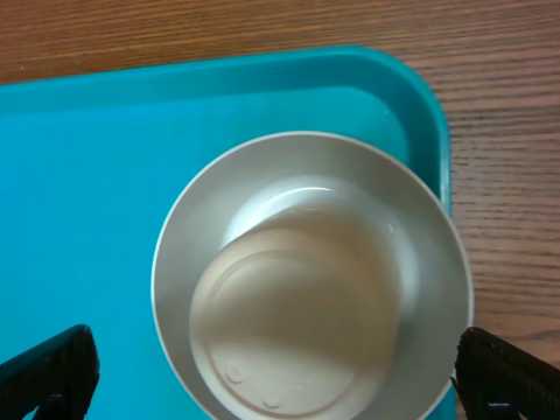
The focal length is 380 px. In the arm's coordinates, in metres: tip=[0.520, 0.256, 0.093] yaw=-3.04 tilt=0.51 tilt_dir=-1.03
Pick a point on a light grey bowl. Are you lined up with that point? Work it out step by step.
Light grey bowl: at (293, 168)
Going straight down, the gripper lands at: (320, 285)
Error right in the image ≈ -0.008 m
Error up in the image ≈ 0.054 m
Image right, in the arm's axes = (cos(yaw), sin(yaw)) = (cos(-3.04), sin(-3.04)) = (-0.995, -0.101)
Image up, in the arm's axes = (-sin(yaw), cos(yaw)) = (0.101, -0.995)
Move = error right × image right + error up × image up = -0.008 × (-0.995, -0.101) + 0.054 × (0.101, -0.995) = (0.013, -0.053) m
New position = tip + move = (0.520, 0.256) + (0.013, -0.053) = (0.533, 0.203) m
Length of the move = √(0.013² + (-0.053)²) = 0.055 m
Lined up (within 0.02 m)? 0.055 ≥ 0.02, so no
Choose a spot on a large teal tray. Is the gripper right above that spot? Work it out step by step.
Large teal tray: at (67, 155)
Going straight down, the gripper lands at: (320, 285)
Error right in the image ≈ -0.152 m
Error up in the image ≈ 0.070 m
Image right, in the arm's axes = (cos(yaw), sin(yaw)) = (cos(-3.04), sin(-3.04)) = (-0.995, -0.101)
Image up, in the arm's axes = (-sin(yaw), cos(yaw)) = (0.101, -0.995)
Move = error right × image right + error up × image up = -0.152 × (-0.995, -0.101) + 0.070 × (0.101, -0.995) = (0.158, -0.054) m
New position = tip + move = (0.520, 0.256) + (0.158, -0.054) = (0.678, 0.202) m
Length of the move = √(0.158² + (-0.054)²) = 0.167 m
Lined up (within 0.02 m)? 0.167 ≥ 0.02, so no
